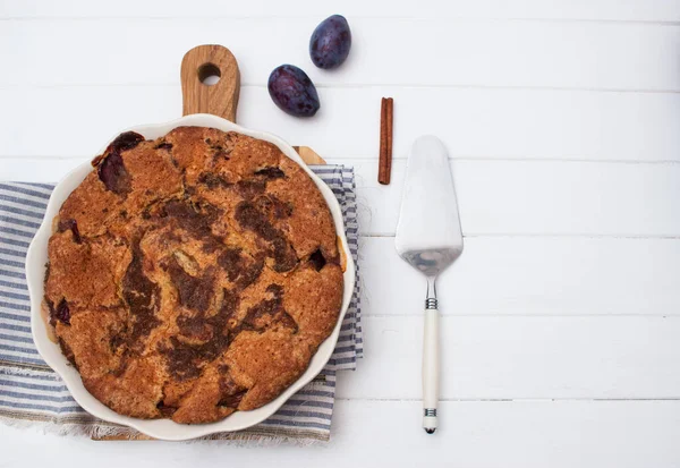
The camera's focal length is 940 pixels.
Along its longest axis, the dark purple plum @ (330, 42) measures 5 cm.
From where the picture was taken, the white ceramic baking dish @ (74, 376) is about 74 cm away.
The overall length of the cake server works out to 26 cm.
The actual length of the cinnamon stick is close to 8 cm.
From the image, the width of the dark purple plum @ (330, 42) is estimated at 4 cm.
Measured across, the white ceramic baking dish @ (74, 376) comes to 26 cm.
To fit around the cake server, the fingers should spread 6 cm.
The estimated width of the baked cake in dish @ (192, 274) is 24 cm.
